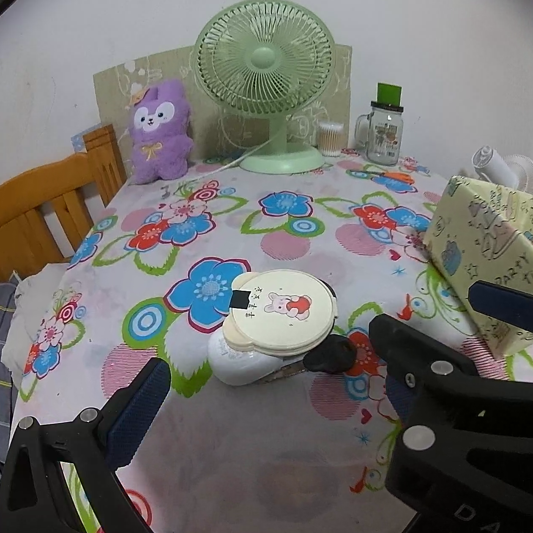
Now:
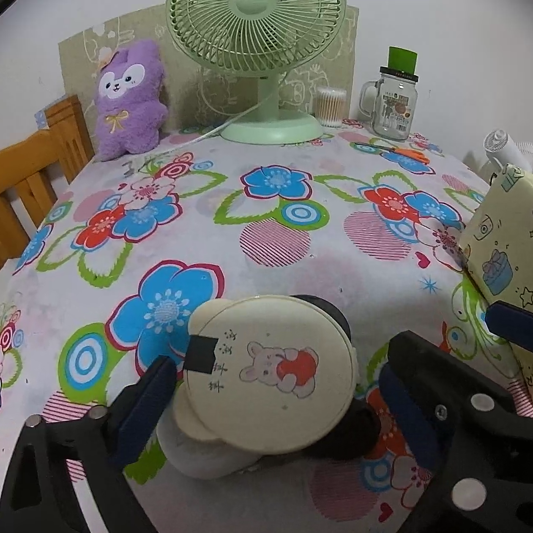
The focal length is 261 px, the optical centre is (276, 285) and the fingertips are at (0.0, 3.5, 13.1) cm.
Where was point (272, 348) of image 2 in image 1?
[283, 295]
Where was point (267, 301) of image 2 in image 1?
[280, 272]
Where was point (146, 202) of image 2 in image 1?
[185, 218]
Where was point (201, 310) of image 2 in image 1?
[239, 278]
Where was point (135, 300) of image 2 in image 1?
[186, 281]
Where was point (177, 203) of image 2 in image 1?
[211, 220]
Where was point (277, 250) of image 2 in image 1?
[287, 250]
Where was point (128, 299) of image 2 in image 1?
[180, 282]
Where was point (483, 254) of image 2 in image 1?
[440, 246]
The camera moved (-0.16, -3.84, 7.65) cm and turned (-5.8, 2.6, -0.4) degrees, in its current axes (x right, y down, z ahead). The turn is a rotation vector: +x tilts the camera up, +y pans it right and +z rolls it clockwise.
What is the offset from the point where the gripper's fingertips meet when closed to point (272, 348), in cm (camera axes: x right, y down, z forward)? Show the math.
Same point in image 1: (283, 295)
Lens distortion: small
Without the rotation = (283, 295) rotated by (5.8, -2.6, 0.4) degrees = (271, 269)
Shift in y = 269 - 348 = -79 px
Pixels from centre = 269 - 285 = -16 px
Depth = (focal length * move down - pixels from centre * move ahead) / shift = (261 * (-3.84) - (-16) * 7.65) / (-79) = (-1002.24 - (-122.4)) / (-79) = -879.84 / (-79) = 11.1 cm
Right of the camera = (x - centre x) * depth / focal length = (272 - 276) * 11.1 / 261 = -0.2 cm
Down from the camera = (y - centre y) * depth / focal length = (348 - 285) * 11.1 / 261 = 2.7 cm
Offset = (right, down, depth) - fingertips = (-0.2, 2.7, 11.1) - (0.0, 3.5, 13.1) = (-0.2, -0.8, -2.0) cm
Is that point where the fingertips would close? maybe
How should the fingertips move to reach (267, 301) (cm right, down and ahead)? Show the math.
Same point in image 1: (280, 272)
Lens distortion: small
Without the rotation = (280, 272) rotated by (5.8, -2.6, 0.4) degrees = (268, 245)
Shift in y = 245 - 301 = -56 px
Pixels from centre = 245 - 285 = -40 px
Depth = (focal length * move down - pixels from centre * move ahead) / shift = (261 * (-3.84) - (-40) * 7.65) / (-56) = (-1002.24 - (-306)) / (-56) = -696.24 / (-56) = 12.4 cm
Right of the camera = (x - centre x) * depth / focal length = (267 - 276) * 12.4 / 261 = -0.4 cm
Down from the camera = (y - centre y) * depth / focal length = (301 - 285) * 12.4 / 261 = 0.8 cm
Offset = (right, down, depth) - fingertips = (-0.4, 0.8, 12.4) - (0.0, 3.5, 13.1) = (-0.4, -2.7, -0.7) cm
Is that point where the fingertips would close? no
